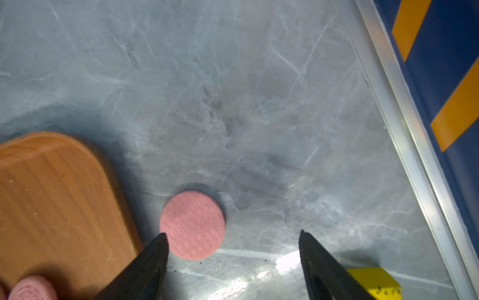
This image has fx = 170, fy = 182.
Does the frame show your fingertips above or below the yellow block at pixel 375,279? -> above
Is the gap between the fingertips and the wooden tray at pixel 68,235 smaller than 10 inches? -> yes
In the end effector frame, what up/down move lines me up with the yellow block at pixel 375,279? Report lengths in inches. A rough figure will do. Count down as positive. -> 1
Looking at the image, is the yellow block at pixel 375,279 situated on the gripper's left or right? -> right
